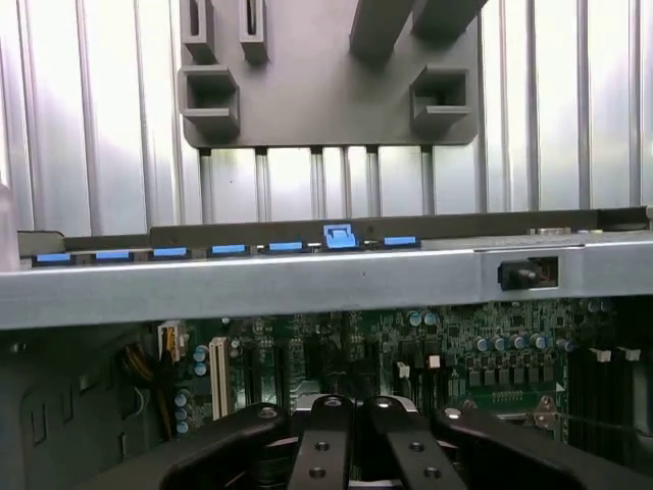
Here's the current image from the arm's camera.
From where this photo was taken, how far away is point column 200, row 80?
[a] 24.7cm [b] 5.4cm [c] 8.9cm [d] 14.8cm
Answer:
a
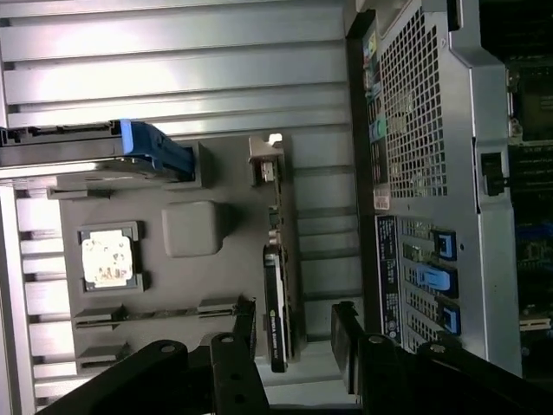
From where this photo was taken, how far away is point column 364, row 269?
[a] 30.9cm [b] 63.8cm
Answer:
a
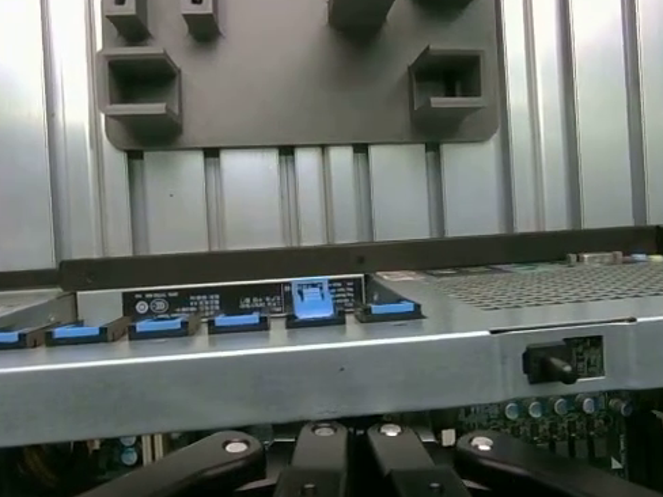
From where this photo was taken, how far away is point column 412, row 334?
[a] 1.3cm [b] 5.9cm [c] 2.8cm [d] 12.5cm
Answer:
d
